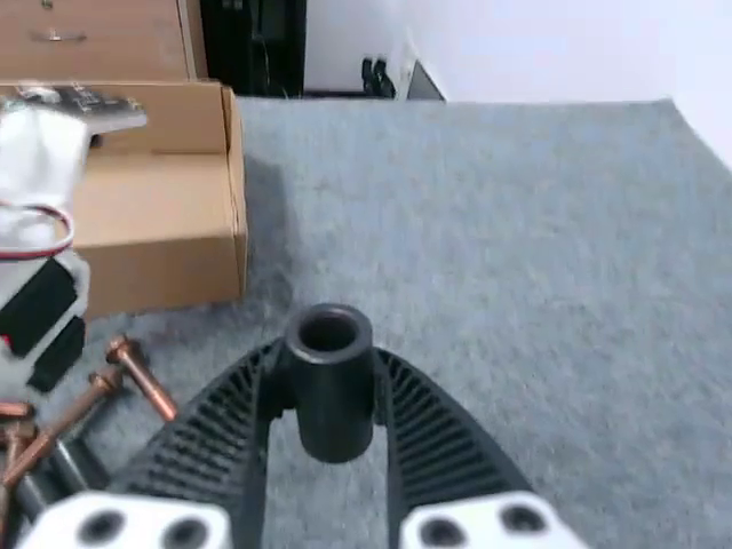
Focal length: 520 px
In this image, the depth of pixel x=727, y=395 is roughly 33.4 cm.
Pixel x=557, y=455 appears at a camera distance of 29.9 cm.
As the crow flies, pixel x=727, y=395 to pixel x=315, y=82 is 130.0 cm.
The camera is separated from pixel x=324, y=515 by 26.6 cm.
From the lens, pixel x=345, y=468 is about 28.2 cm away.
